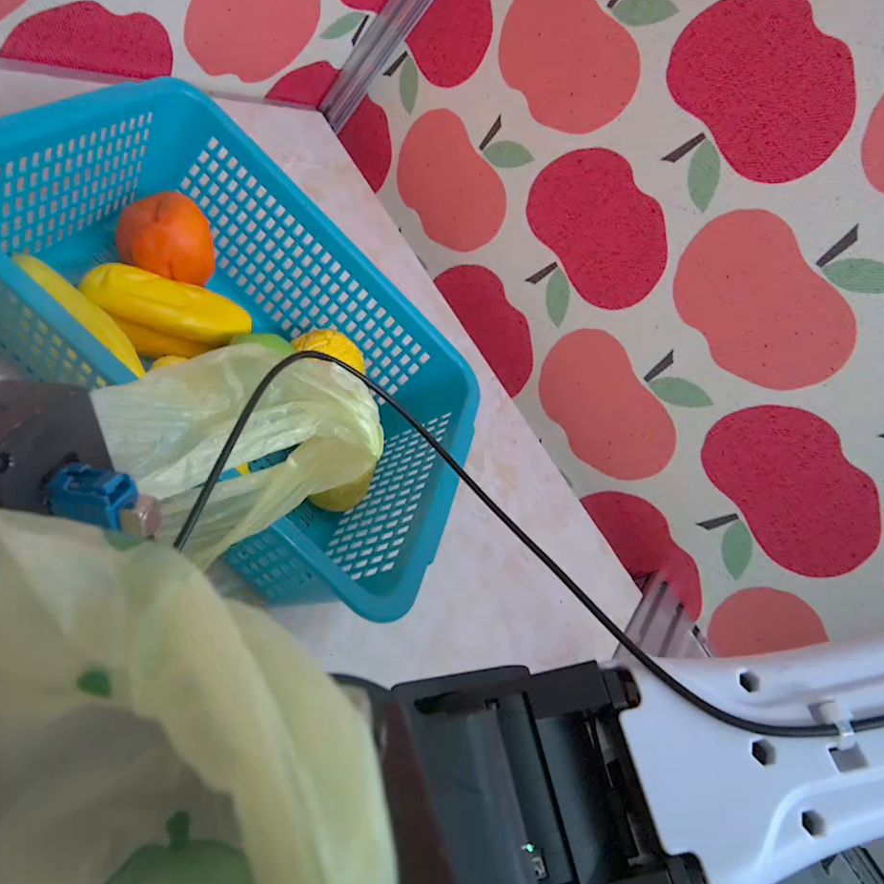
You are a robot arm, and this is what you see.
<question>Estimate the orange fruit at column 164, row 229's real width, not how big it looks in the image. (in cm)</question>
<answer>7.2 cm</answer>
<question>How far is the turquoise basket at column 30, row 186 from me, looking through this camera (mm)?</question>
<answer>409 mm</answer>
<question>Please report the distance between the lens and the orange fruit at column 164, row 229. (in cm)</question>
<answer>47.0 cm</answer>
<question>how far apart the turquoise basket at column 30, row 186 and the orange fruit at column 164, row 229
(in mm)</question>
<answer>90 mm</answer>
